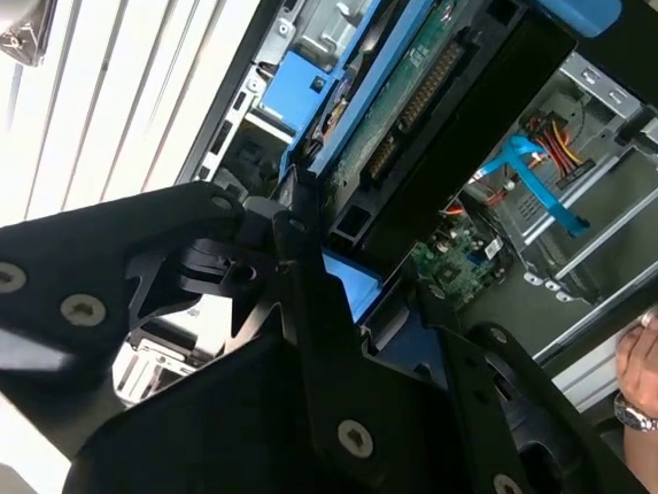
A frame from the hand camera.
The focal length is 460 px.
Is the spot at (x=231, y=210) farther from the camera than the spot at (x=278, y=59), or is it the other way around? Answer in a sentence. I'd go with the spot at (x=278, y=59).
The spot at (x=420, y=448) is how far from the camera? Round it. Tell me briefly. Around 8 cm.
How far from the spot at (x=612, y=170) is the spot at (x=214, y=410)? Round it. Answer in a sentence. The distance is about 51 cm.
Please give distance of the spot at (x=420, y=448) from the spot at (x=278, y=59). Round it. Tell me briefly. Estimated: 25 cm.
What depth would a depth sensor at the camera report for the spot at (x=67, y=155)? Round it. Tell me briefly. Depth: 50 cm.
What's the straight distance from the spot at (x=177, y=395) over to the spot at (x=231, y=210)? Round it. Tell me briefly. About 5 cm.
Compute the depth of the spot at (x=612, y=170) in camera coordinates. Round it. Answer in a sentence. It's about 46 cm away.
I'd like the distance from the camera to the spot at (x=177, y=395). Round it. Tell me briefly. Approximately 7 cm.
